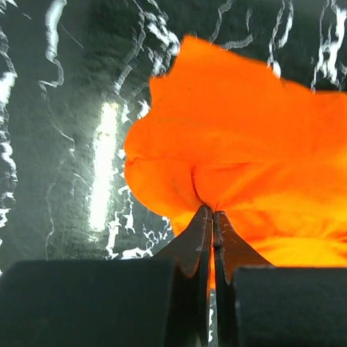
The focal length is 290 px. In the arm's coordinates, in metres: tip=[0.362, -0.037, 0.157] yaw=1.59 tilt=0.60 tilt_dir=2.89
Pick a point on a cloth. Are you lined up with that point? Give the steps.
Cloth: pixel (290, 160)
Going straight down, the gripper lands at: (188, 155)
Error right in the image ≈ 0.090 m
Error up in the image ≈ 0.001 m
Image right, in the arm's axes = (cos(yaw), sin(yaw)) = (cos(1.59), sin(1.59)) = (-0.019, 1.000)
Image up, in the arm's axes = (-sin(yaw), cos(yaw)) = (-1.000, -0.019)
Move = error right · image right + error up · image up = 0.090 · (-0.019, 1.000) + 0.001 · (-1.000, -0.019) = (-0.003, 0.090) m
Goal = tip + move = (0.362, -0.037) + (-0.003, 0.090) = (0.359, 0.053) m
Length of the move = √((-0.003)² + 0.090²) = 0.090 m
Lined up (within 0.02 m)? 0.090 ≥ 0.02, so no
